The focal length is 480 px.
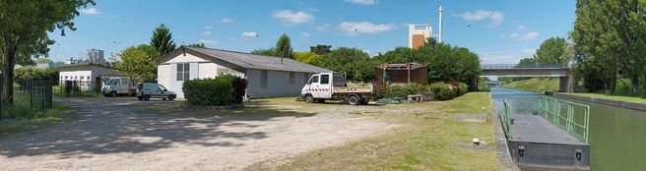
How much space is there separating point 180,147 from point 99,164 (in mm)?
1957

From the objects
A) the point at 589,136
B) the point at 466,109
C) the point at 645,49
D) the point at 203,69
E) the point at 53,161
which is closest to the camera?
the point at 53,161

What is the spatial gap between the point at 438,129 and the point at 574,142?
127 inches

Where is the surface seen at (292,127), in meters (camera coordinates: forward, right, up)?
(12.90, -0.82, -1.14)

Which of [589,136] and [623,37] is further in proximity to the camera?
[623,37]

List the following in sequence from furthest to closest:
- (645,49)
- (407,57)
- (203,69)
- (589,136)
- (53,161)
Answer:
(407,57) > (645,49) > (203,69) > (589,136) > (53,161)

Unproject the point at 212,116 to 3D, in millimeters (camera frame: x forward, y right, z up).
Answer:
(16500, -3846, -1077)

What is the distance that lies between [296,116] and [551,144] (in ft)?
29.1

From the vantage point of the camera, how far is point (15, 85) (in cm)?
2497

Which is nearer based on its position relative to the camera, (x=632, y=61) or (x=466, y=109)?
(x=466, y=109)

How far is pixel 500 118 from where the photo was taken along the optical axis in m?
16.8

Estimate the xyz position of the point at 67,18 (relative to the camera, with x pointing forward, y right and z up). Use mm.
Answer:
(20281, -10905, 2879)

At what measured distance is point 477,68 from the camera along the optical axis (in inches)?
2344

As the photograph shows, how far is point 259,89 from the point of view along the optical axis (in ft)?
106

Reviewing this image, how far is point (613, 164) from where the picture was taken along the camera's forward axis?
9992 millimetres

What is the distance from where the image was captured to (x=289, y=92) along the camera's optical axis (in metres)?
36.8

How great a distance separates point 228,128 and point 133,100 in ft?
62.9

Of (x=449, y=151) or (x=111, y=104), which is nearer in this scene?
(x=449, y=151)

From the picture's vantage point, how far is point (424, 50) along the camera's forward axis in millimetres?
57031

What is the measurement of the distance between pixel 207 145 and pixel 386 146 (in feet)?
11.3

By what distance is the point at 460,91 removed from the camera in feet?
136

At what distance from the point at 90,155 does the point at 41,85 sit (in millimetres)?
12357

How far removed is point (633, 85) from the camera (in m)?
49.5
